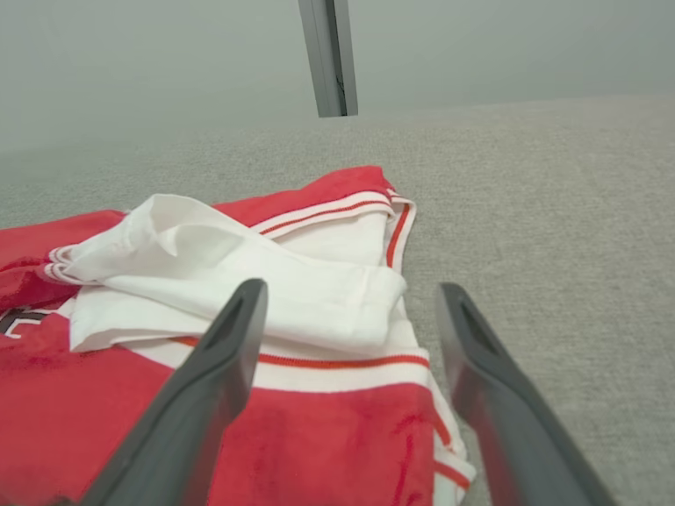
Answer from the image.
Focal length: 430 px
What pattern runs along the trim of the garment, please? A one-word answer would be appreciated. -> Stripes
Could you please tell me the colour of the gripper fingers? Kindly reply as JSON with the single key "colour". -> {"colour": "grey"}
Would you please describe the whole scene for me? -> A crumpled garment lies on a flat, textured surface, with part of it folded over on top. Two gripper fingers reach in from the bottom of the view, and a plain, pale wall-like surface with a vertical metallic strip is in the background.
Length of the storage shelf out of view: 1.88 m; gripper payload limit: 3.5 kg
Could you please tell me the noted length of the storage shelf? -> The storage shelf is noted as 1.88 m long.
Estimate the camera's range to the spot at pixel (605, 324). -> About 16.1 centimetres.
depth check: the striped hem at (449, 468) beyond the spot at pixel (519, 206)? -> Nope.
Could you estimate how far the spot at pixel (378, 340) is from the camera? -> About 14.3 centimetres.
